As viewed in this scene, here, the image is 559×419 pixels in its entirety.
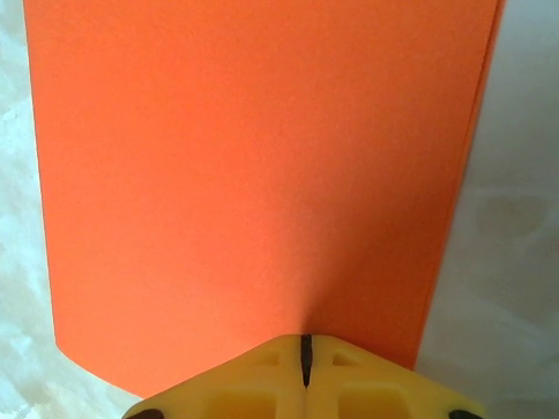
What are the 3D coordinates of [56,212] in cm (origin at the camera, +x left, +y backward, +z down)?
(6.0, -12.6, 0.1)

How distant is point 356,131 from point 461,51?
0.020 meters

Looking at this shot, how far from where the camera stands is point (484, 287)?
7.1cm

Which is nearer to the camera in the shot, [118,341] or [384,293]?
[384,293]

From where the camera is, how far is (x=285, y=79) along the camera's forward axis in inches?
3.04

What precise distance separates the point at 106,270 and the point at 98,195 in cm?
2.1

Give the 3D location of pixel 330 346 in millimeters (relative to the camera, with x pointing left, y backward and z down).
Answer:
(-10, -84, 25)

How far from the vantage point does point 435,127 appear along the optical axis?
67 mm

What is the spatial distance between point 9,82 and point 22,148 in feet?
0.057

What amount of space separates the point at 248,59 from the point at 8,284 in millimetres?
123

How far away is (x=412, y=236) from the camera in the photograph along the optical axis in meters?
0.075

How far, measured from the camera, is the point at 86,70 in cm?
10.2

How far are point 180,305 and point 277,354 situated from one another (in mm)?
37

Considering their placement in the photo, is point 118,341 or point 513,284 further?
point 118,341

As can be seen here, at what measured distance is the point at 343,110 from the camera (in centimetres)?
7.4

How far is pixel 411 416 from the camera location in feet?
0.209

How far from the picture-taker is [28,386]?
0.171 metres

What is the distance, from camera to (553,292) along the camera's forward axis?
0.216 feet

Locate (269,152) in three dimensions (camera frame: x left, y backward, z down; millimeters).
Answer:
(2, -84, -10)

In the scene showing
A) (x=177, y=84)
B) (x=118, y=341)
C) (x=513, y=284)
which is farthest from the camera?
(x=118, y=341)

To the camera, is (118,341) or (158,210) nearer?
(158,210)

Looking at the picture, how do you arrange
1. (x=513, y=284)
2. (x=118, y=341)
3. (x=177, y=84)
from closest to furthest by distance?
(x=513, y=284) < (x=177, y=84) < (x=118, y=341)
